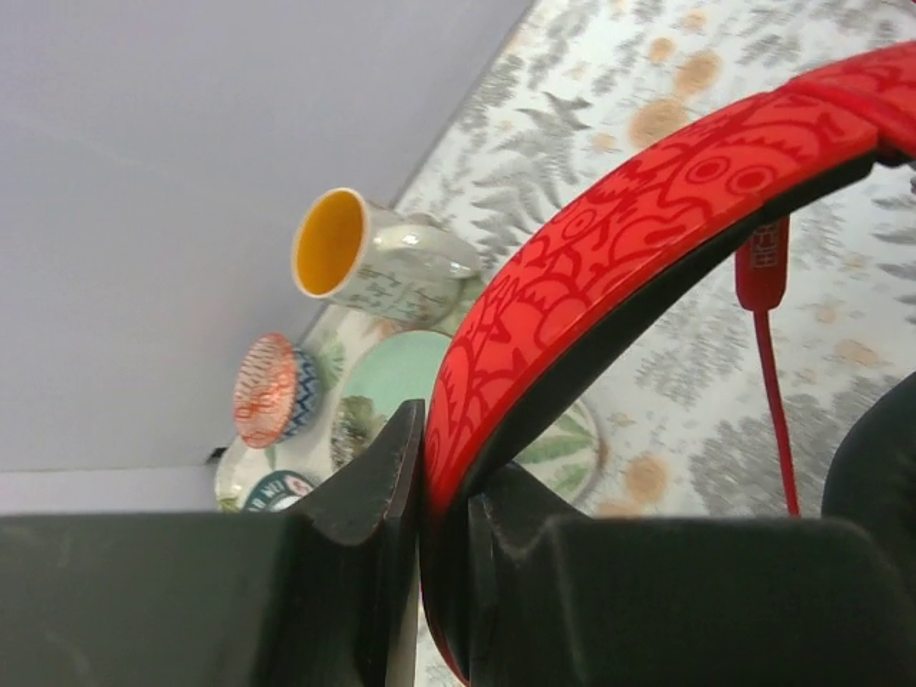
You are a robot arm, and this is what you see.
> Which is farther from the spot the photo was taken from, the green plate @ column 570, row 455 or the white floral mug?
The white floral mug
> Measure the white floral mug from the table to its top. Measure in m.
0.122 m
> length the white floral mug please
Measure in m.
0.143 m
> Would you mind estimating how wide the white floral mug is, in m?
0.077 m
